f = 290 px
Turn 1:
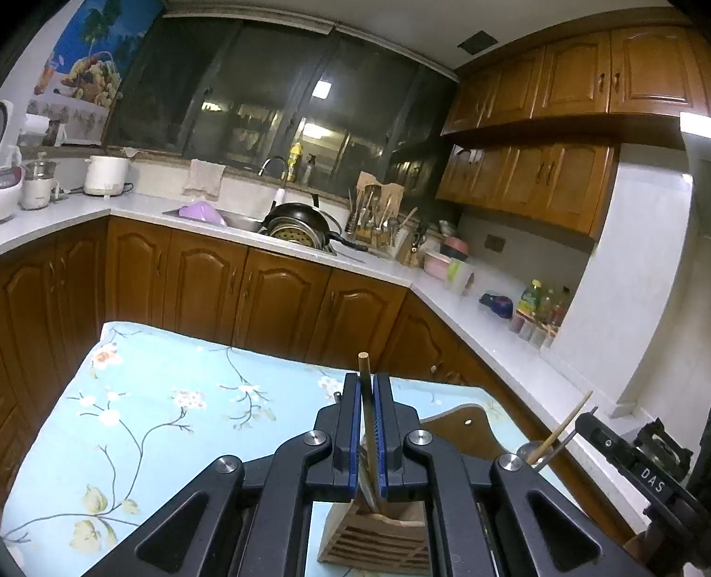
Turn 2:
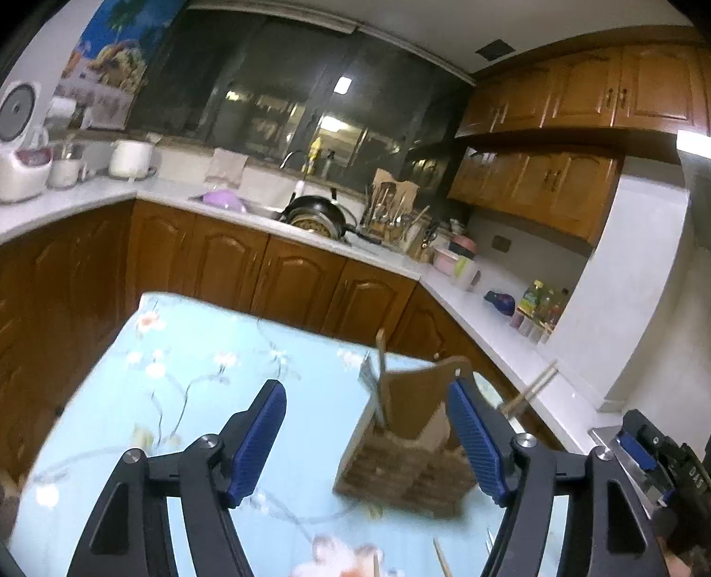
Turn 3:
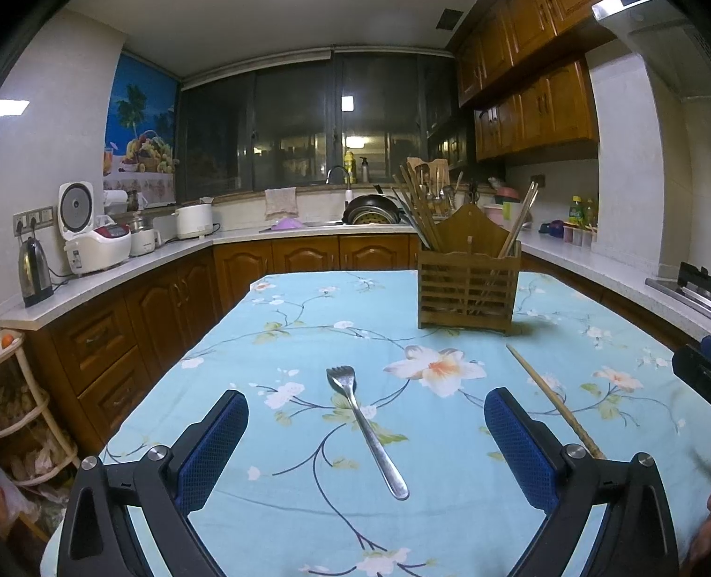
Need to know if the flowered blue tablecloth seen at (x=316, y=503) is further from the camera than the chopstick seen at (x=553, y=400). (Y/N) N
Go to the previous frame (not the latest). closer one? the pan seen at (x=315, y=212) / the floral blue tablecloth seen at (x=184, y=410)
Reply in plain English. Closer: the floral blue tablecloth
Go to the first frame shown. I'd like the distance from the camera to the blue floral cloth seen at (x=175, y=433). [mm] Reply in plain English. 253 mm from the camera.
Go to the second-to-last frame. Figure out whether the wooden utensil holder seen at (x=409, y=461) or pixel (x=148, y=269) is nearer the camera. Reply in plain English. That's the wooden utensil holder seen at (x=409, y=461).
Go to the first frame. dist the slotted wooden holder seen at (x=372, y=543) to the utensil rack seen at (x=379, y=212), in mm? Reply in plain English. Around 1498 mm.
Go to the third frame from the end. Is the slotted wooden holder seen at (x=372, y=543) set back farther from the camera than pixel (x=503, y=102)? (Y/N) N
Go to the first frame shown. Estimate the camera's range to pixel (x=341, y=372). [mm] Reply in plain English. Estimated at 498 mm.
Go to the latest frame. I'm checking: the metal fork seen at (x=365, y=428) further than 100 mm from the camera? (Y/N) Y
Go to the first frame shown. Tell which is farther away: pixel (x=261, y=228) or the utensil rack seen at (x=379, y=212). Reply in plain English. The utensil rack seen at (x=379, y=212) lies farther out.
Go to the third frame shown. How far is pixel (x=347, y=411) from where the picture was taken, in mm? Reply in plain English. I'd say 254 mm.
